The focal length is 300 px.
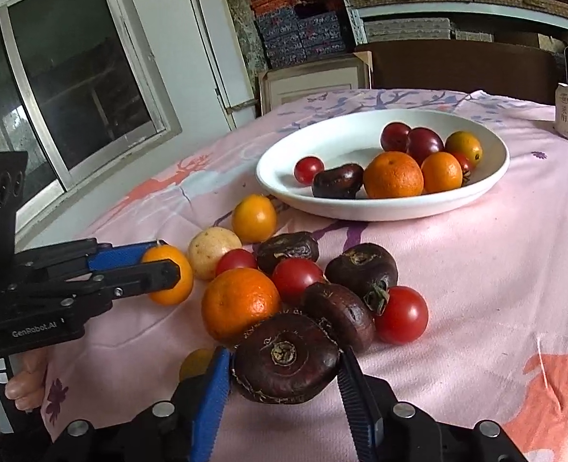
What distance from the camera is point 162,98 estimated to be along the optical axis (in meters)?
1.298

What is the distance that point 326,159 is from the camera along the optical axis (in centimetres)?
35.1

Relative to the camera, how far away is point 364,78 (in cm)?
118.5

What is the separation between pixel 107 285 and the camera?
0.138m

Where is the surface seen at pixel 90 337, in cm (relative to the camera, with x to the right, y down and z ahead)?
(-15.6, 7.8, 19.0)

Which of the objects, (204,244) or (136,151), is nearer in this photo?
(204,244)

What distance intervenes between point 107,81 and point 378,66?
4.102 ft

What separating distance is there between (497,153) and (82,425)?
0.333 m

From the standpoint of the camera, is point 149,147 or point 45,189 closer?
point 45,189

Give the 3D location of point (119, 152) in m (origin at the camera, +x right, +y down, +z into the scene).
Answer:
(-0.777, -0.404, 1.239)

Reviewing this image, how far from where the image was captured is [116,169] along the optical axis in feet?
3.813

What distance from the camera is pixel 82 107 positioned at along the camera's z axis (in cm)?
107.5

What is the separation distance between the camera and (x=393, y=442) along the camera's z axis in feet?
0.199

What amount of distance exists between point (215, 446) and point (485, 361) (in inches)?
5.33

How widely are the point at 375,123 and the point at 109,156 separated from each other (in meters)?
1.268

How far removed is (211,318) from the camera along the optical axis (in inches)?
5.79

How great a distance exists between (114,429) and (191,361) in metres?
0.071

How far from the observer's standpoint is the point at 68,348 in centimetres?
17.8

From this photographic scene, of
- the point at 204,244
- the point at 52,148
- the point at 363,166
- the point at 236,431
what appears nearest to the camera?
the point at 236,431

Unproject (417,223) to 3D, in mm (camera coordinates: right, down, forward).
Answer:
(100, -9, 209)

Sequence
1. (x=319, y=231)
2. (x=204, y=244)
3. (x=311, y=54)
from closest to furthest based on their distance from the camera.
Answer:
(x=204, y=244)
(x=319, y=231)
(x=311, y=54)

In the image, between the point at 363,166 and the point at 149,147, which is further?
the point at 149,147

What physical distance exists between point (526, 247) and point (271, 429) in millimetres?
203
